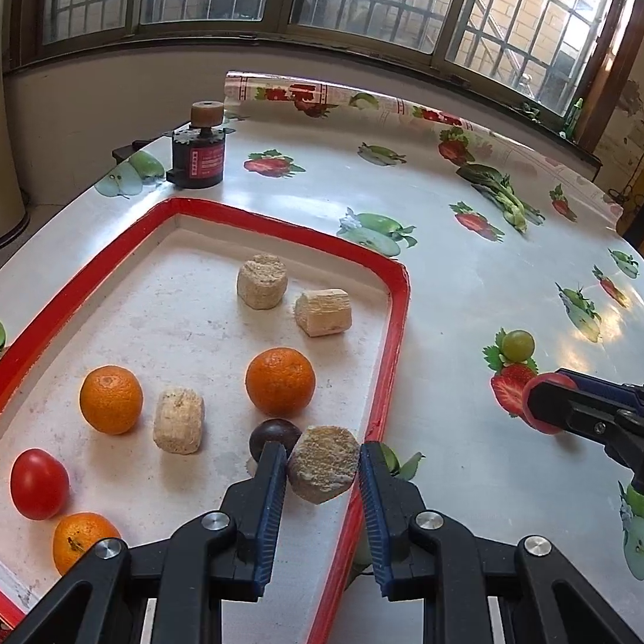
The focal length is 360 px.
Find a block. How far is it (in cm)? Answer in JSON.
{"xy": [324, 311], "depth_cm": 21.9}
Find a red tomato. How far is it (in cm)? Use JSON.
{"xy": [37, 478], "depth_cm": 11.9}
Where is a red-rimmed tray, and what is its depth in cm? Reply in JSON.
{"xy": [46, 340], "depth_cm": 17.6}
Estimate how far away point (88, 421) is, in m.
0.15
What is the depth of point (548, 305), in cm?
33.3
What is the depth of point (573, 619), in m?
0.04
